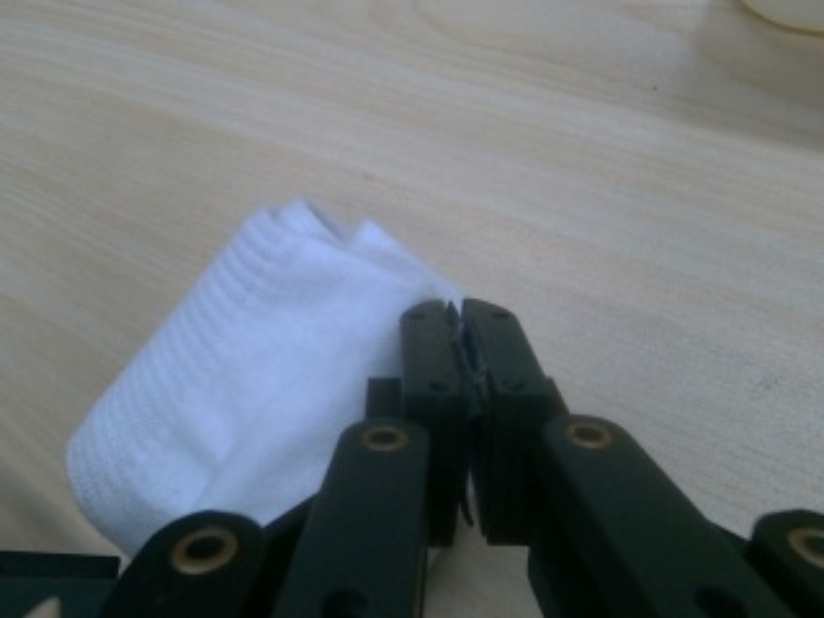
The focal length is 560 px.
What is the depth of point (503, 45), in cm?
16.0
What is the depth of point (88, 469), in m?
0.097
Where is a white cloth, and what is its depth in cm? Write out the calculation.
Location: (209, 431)
Endpoints: (123, 546), (382, 233)
Size in the image = sqrt((382 - 123)^2 + (546 - 233)^2) = 406 px
Actual size: about 6.9 cm
Distance from the camera = focal length * actual size / size in the image = 560 * 6.9 / 406 = 9.5 cm
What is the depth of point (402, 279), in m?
0.091
